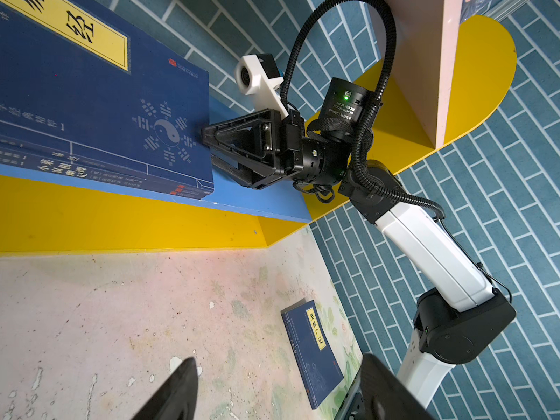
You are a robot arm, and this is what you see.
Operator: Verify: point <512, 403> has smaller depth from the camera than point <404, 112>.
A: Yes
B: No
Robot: B
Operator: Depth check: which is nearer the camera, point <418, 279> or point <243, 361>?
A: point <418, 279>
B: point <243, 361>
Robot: B
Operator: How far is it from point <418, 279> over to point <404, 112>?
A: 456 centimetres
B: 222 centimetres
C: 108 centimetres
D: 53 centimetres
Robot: D
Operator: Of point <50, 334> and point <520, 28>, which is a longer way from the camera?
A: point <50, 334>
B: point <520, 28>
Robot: B
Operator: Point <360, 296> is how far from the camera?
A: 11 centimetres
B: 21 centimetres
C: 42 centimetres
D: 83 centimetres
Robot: D
